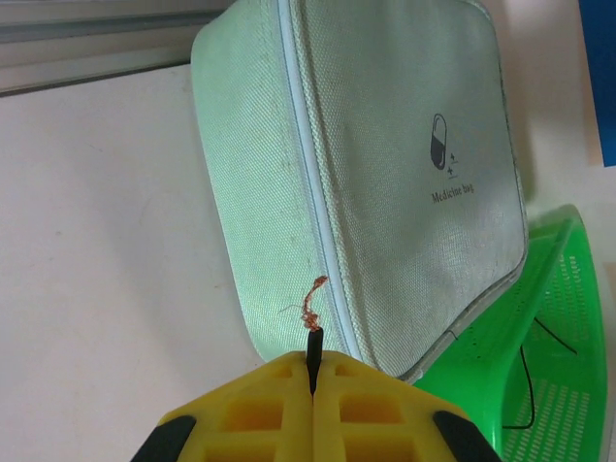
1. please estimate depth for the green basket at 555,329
It's 542 mm away.
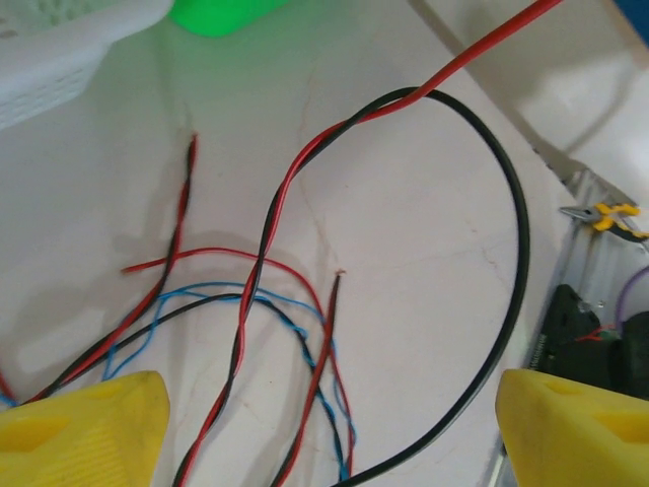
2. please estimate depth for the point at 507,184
It's 448 mm away.
